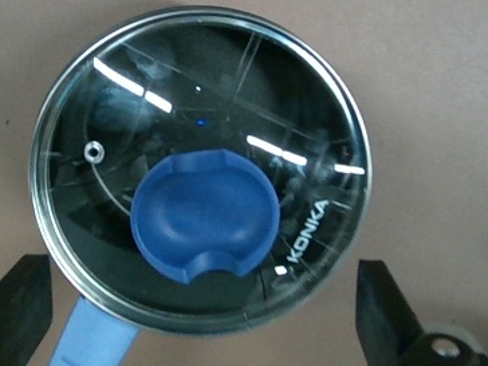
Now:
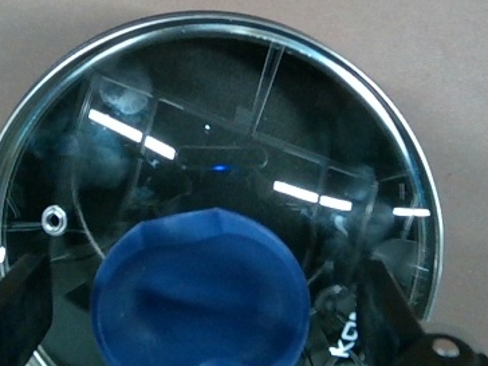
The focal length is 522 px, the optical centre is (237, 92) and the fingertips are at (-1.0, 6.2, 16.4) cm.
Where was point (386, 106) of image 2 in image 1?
[341, 88]
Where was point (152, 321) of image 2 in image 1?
[171, 222]
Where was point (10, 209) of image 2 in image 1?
[54, 142]
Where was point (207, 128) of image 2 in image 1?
[197, 89]
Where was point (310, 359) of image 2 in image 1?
[260, 274]
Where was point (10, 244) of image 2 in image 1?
[50, 169]
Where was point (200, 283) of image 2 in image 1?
[207, 199]
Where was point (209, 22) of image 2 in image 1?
[219, 15]
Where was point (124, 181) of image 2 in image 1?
[150, 127]
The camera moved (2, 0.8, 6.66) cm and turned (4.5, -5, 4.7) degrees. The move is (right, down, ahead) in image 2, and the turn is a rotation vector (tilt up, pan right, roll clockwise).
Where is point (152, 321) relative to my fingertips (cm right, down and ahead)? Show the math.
In image 1: (171, 222)
Lens distortion: small
Corrected for the turn = (171, 222) rotated by (-4.5, 5, -4.7) degrees = (229, 269)
Parallax in x = 229 - 152 = 77 px
Pixels from centre = 229 - 237 = -8 px
Depth = (focal length * move right - pixels from centre * move ahead) / parallax = (522 * 2 - (-8) * 6.66) / 77 = (1044 - (-53.28)) / 77 = 1097.28 / 77 = 14.3 cm
Right of the camera = (x - centre x) * depth / focal length = (152 - 237) * 14.3 / 522 = -2.3 cm
Down from the camera = (y - centre y) * depth / focal length = (321 - 92) * 14.3 / 522 = 6.3 cm
Offset = (right, down, depth) - fingertips = (-2.3, 6.3, 14.3) - (-1.0, 6.2, 16.4) = (-1.3, 0.1, -2.1) cm
Between the fingers? yes
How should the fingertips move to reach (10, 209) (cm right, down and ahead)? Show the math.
In image 1: (54, 142)
Lens distortion: small
Corrected for the turn = (54, 142) rotated by (-4.5, 5, -4.7) degrees = (108, 195)
Parallax in x = 108 - 10 = 98 px
Pixels from centre = 108 - 237 = -129 px
Depth = (focal length * move right - pixels from centre * move ahead) / parallax = (522 * 2 - (-129) * 6.66) / 98 = (1044 - (-859.14)) / 98 = 1903.14 / 98 = 19.4 cm
Right of the camera = (x - centre x) * depth / focal length = (10 - 237) * 19.4 / 522 = -8.4 cm
Down from the camera = (y - centre y) * depth / focal length = (209 - 92) * 19.4 / 522 = 4.3 cm
Offset = (right, down, depth) - fingertips = (-8.4, 4.3, 19.4) - (-1.0, 6.2, 16.4) = (-7.4, -1.9, 3.0) cm
Between the fingers? no
